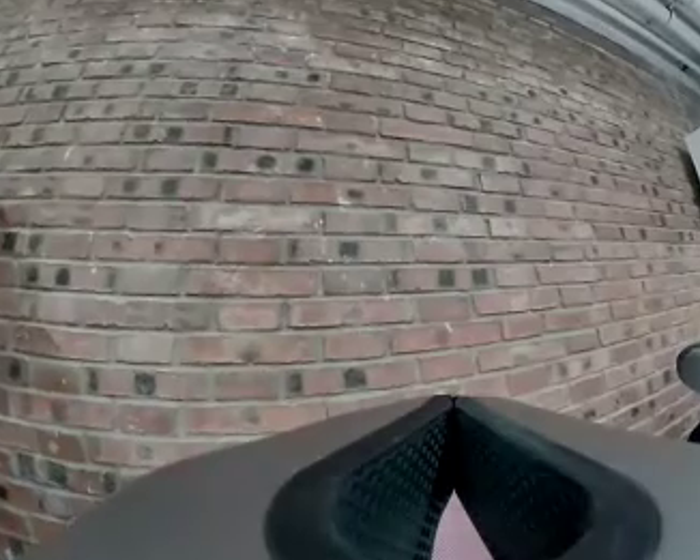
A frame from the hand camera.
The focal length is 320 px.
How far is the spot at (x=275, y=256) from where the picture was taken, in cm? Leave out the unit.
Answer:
61.9
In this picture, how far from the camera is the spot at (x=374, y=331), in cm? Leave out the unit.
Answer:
61.1
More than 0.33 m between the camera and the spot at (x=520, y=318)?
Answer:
yes
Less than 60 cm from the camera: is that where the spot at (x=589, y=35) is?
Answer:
no
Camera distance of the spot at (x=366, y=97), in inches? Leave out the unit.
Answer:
27.9
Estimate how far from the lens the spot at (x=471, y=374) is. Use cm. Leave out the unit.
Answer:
61.3
